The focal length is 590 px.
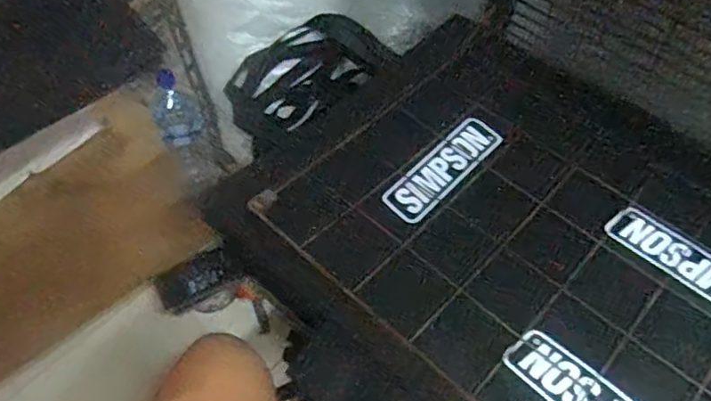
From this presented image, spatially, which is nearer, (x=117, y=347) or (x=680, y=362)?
(x=680, y=362)

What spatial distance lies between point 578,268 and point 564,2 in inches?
19.39

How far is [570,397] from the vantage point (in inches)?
28.88

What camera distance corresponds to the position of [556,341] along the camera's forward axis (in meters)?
0.770

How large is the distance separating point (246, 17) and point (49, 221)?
0.632m

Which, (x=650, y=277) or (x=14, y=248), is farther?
(x=14, y=248)

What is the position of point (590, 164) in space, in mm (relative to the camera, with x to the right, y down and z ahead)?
(392, -60, 982)

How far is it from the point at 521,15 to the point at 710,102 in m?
0.361

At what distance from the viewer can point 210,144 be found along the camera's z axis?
123.7cm

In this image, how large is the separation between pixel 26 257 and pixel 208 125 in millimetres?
508

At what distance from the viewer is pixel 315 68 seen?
1.167m

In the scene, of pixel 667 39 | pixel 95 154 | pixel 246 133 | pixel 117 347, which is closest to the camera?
pixel 667 39

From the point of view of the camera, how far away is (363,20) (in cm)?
139.1

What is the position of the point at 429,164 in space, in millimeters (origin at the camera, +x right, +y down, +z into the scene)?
(121, -59, 960)

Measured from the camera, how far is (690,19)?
35.70 inches

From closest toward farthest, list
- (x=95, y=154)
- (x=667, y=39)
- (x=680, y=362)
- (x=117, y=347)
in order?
(x=680, y=362) → (x=667, y=39) → (x=117, y=347) → (x=95, y=154)

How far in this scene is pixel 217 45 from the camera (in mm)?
1155

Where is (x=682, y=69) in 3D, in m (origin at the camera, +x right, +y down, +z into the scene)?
(0.507, -0.203, 0.913)

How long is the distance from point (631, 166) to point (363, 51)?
21.56 inches

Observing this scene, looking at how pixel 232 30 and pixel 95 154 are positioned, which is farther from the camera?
pixel 95 154

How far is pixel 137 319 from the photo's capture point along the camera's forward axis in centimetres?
109.2

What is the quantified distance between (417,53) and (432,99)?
0.107 metres

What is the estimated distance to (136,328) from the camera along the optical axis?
3.550ft
